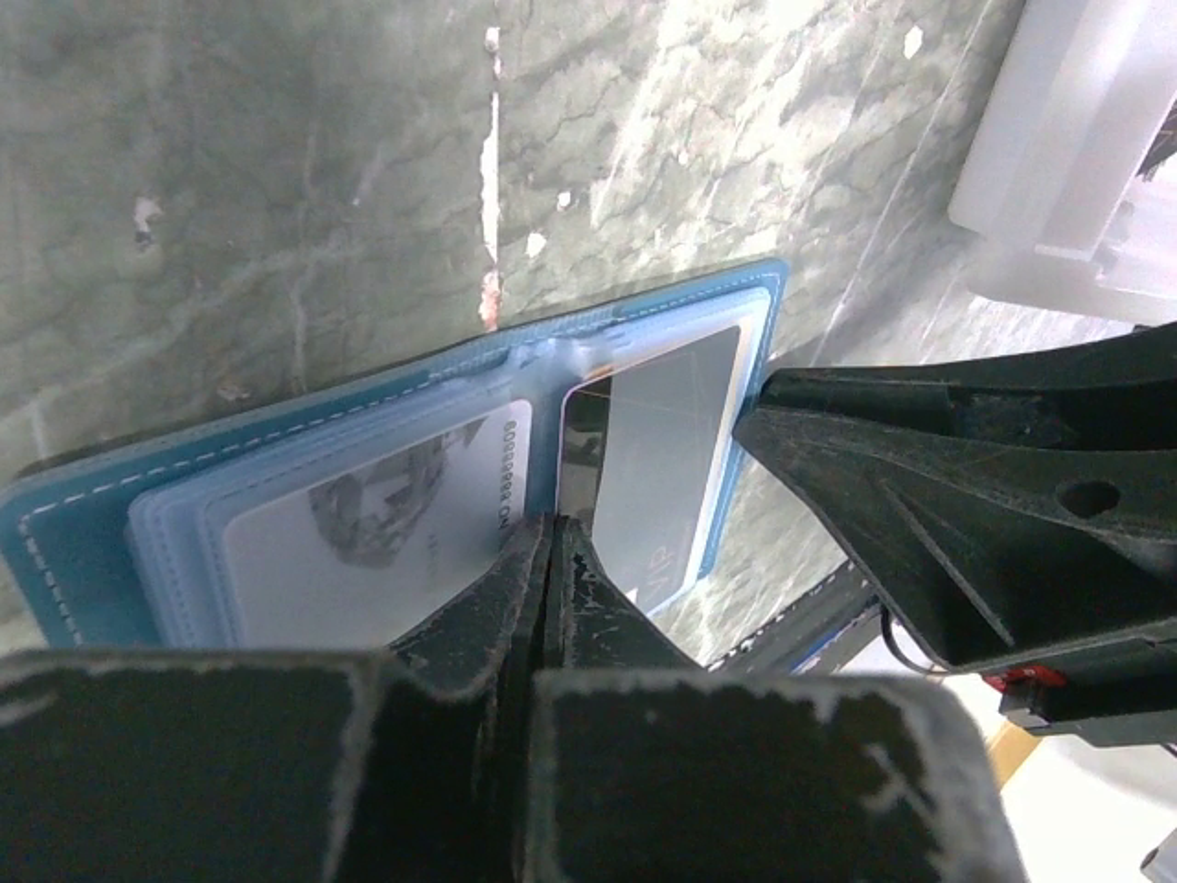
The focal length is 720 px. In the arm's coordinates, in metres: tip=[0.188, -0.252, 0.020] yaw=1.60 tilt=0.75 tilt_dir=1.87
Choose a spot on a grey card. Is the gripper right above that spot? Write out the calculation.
Grey card: at (653, 470)
Going straight down, the gripper lands at: (541, 495)
Offset right in the image ≈ 0.030 m
Offset up in the image ≈ -0.007 m (measured in the arm's xy plane; from this camera angle, the point appears above the landing spot)
Image right, in the arm's axes = (cos(yaw), sin(yaw)) = (cos(1.60), sin(1.60)) = (-0.029, 1.000)
Image up, in the arm's axes = (-sin(yaw), cos(yaw)) = (-1.000, -0.029)
Move = offset right × image right + offset up × image up = 0.030 × (-0.029, 1.000) + (-0.007) × (-1.000, -0.029) = (0.006, 0.030) m
Goal = tip + move = (0.188, -0.252) + (0.006, 0.030) = (0.194, -0.222) m
Length of the move = √(0.006² + 0.030²) = 0.031 m
Lined up (within 0.02 m)? 0.031 ≥ 0.02, so no
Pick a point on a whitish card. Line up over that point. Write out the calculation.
Whitish card: at (368, 525)
Going straight down, the gripper lands at: (541, 495)
Offset right in the image ≈ -0.040 m
Offset up in the image ≈ 0.022 m (measured in the arm's xy plane; from this camera angle, the point appears below the landing spot)
Image right, in the arm's axes = (cos(yaw), sin(yaw)) = (cos(1.60), sin(1.60)) = (-0.029, 1.000)
Image up, in the arm's axes = (-sin(yaw), cos(yaw)) = (-1.000, -0.029)
Move = offset right × image right + offset up × image up = -0.040 × (-0.029, 1.000) + 0.022 × (-1.000, -0.029) = (-0.021, -0.041) m
Goal = tip + move = (0.188, -0.252) + (-0.021, -0.041) = (0.167, -0.293) m
Length of the move = √((-0.021)² + (-0.041)²) = 0.046 m
Lined up to begin with (within 0.02 m)? 0.046 ≥ 0.02, so no
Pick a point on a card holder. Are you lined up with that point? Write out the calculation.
Card holder: at (74, 534)
Going straight down, the gripper lands at: (541, 495)
Offset right in the image ≈ -0.077 m
Offset up in the image ≈ 0.041 m (measured in the arm's xy plane; from this camera angle, the point appears below the landing spot)
Image right, in the arm's axes = (cos(yaw), sin(yaw)) = (cos(1.60), sin(1.60)) = (-0.029, 1.000)
Image up, in the arm's axes = (-sin(yaw), cos(yaw)) = (-1.000, -0.029)
Move = offset right × image right + offset up × image up = -0.077 × (-0.029, 1.000) + 0.041 × (-1.000, -0.029) = (-0.039, -0.078) m
Goal = tip + move = (0.188, -0.252) + (-0.039, -0.078) = (0.149, -0.330) m
Length of the move = √((-0.039)² + (-0.078)²) = 0.087 m
Lined up (within 0.02 m)? 0.087 ≥ 0.02, so no
